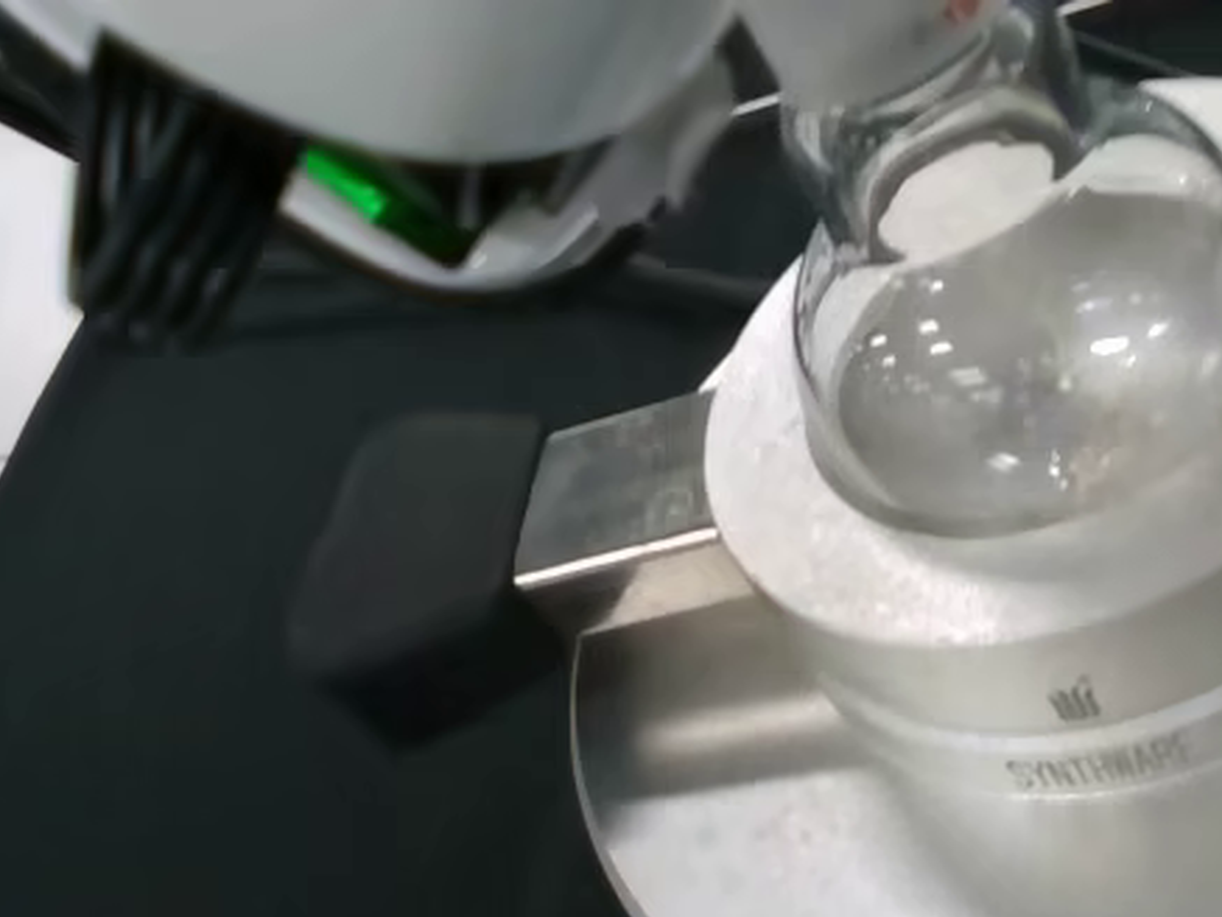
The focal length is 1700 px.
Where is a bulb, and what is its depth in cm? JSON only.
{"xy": [1044, 308], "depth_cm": 15.9}
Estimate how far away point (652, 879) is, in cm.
19.4
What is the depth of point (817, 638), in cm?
17.4
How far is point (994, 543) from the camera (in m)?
0.164
